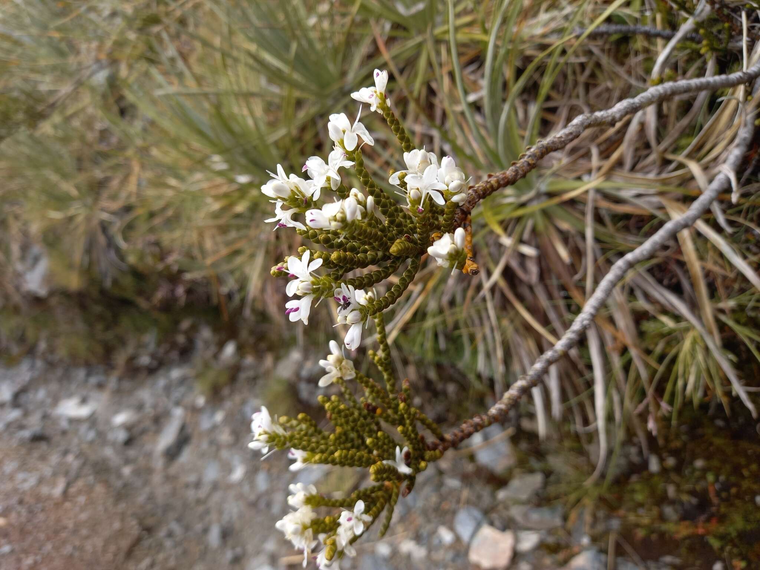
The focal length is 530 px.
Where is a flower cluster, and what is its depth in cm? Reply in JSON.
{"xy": [366, 220], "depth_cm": 10.8}
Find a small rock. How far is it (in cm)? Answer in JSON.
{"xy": [172, 435], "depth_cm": 39.1}
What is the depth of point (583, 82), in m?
0.23
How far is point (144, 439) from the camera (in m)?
0.40
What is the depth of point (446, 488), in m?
0.30
